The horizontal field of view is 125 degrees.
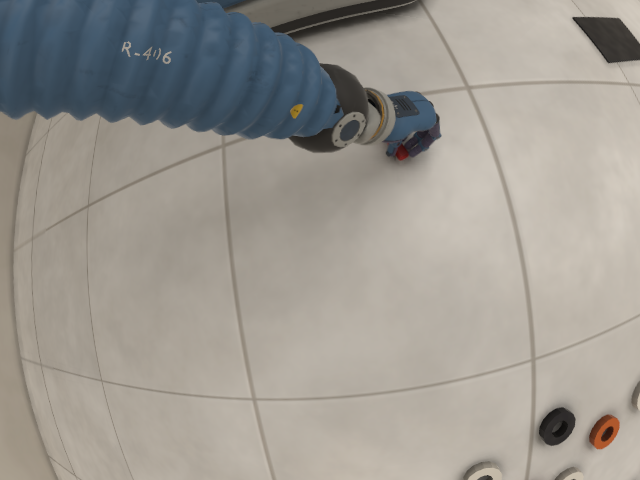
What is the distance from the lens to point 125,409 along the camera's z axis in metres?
0.552

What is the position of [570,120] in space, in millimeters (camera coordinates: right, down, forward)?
(494, -236, 393)

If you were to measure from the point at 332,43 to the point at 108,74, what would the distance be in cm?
57.4

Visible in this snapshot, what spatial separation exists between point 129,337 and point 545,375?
86.4 cm

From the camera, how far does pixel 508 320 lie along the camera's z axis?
0.392m

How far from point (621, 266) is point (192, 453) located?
0.968 m

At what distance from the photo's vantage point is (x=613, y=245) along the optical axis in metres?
0.348

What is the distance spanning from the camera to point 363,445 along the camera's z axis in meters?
0.419

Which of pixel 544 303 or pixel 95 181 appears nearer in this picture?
pixel 544 303

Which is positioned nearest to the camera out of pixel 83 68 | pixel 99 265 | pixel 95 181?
pixel 83 68

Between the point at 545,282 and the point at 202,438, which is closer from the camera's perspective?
the point at 545,282

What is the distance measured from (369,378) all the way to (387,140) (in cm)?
35.9

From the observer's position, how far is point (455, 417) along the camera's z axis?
0.390 m

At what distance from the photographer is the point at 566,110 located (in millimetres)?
396

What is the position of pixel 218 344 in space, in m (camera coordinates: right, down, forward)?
(-0.192, 0.197, 0.506)

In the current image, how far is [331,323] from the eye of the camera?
462 millimetres

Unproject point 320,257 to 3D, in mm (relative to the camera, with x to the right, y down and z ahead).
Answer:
(1, 29, 481)

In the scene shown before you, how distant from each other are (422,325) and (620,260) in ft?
1.387

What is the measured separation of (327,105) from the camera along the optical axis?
20.1cm

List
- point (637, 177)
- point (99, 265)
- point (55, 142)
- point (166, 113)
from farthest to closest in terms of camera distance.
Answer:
point (55, 142)
point (99, 265)
point (637, 177)
point (166, 113)

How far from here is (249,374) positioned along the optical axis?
484 mm

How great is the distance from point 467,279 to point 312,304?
0.255 m

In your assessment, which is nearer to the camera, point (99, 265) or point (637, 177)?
point (637, 177)
